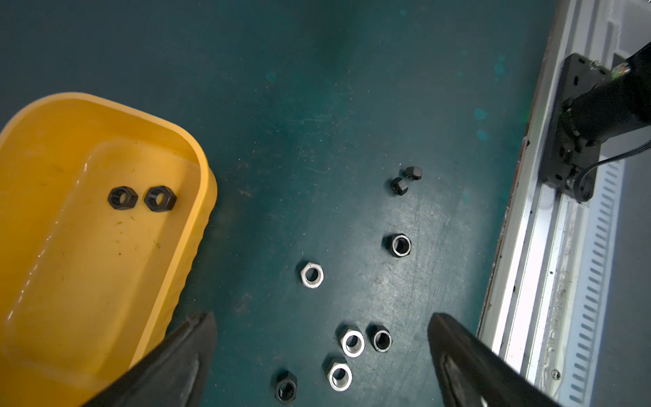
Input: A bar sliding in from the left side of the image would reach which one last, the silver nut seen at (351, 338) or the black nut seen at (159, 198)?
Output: The silver nut
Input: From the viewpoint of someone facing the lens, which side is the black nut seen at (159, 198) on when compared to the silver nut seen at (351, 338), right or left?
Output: Right
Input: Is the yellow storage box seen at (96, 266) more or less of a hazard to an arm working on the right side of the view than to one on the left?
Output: Less
